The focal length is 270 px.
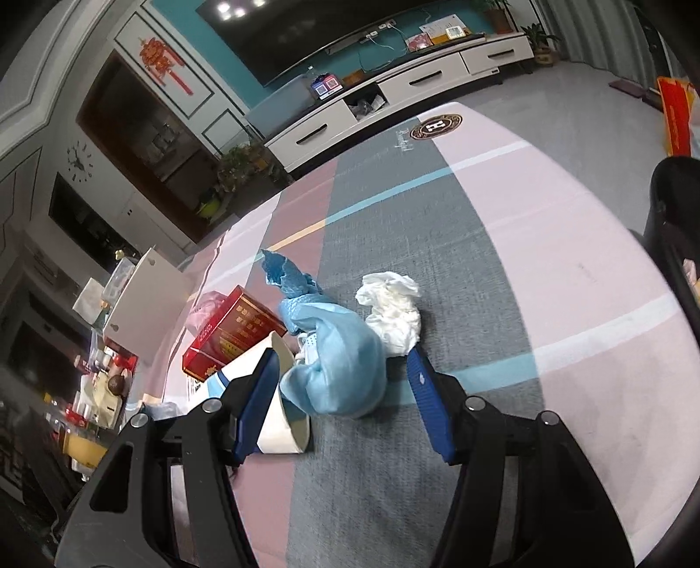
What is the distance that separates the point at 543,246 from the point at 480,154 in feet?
0.472

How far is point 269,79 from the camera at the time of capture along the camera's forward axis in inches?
56.86

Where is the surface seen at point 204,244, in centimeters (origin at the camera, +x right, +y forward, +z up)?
(-146.9, 248.9, 41.0)

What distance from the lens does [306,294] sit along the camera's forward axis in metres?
0.195

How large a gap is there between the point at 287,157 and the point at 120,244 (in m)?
2.921

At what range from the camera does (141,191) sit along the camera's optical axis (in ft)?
6.787

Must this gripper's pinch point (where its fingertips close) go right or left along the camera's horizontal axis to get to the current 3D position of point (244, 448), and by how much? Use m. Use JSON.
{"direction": "left", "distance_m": 0.032}

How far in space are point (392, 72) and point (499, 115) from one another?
710 mm

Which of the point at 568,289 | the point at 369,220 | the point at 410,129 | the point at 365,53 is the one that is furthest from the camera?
the point at 365,53

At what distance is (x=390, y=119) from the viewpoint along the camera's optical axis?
5.007 feet

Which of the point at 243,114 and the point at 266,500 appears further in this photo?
the point at 243,114

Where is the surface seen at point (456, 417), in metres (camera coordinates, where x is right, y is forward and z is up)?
(0.034, 0.071, -0.041)

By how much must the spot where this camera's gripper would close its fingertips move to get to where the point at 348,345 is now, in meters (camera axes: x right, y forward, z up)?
(-0.001, -0.007, 0.008)

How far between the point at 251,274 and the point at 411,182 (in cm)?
23.2

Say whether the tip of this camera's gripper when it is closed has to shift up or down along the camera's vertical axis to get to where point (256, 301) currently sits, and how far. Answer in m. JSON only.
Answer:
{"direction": "up", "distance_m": 0.022}

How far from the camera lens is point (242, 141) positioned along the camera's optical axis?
1.830 meters

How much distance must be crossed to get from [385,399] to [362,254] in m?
0.133

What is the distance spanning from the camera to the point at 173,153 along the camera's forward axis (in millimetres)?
2566

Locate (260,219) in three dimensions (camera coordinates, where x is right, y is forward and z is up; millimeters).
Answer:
(-156, 458, 115)

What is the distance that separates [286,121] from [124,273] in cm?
161.5

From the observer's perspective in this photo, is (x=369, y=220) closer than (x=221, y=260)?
Yes

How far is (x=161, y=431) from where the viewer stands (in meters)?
0.062

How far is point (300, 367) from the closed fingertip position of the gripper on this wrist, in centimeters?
2.5

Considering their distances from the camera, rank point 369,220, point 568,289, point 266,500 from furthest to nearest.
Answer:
point 369,220 > point 266,500 > point 568,289

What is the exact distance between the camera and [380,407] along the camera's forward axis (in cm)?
14.9

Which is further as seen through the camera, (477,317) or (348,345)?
(477,317)

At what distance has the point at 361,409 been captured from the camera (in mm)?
129
